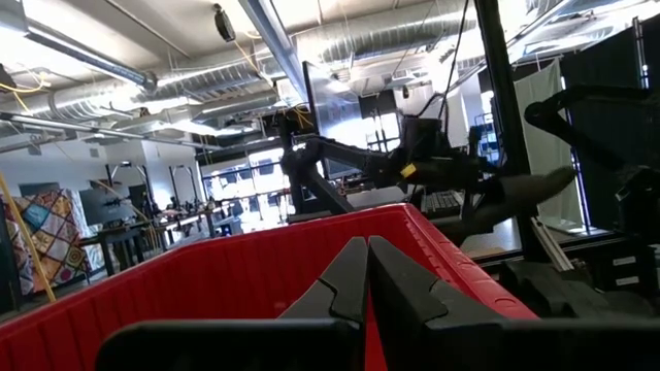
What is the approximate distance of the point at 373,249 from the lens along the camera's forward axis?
0.093 m

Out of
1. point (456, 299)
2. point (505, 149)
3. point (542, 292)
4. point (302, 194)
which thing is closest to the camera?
point (456, 299)

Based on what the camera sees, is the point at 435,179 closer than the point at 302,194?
Yes

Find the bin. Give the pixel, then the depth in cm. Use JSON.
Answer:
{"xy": [206, 278], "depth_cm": 62.5}

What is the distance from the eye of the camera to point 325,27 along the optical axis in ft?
12.329

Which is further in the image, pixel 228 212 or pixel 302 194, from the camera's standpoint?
pixel 228 212

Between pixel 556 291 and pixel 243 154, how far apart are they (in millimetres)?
5621

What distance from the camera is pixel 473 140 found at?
628 mm

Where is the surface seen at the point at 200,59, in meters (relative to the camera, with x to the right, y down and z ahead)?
(-1.615, -1.588, 4.058)

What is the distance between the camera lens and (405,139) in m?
0.655

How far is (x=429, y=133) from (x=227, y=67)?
396.2 centimetres

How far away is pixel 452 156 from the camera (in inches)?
24.79

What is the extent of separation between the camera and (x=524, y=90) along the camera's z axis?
358.9cm

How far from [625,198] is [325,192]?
0.684 m

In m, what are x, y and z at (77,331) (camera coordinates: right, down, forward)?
(-0.287, 0.161, 0.372)

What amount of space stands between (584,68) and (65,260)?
664.3cm

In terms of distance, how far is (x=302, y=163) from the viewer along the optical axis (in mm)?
808

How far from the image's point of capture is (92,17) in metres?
3.117
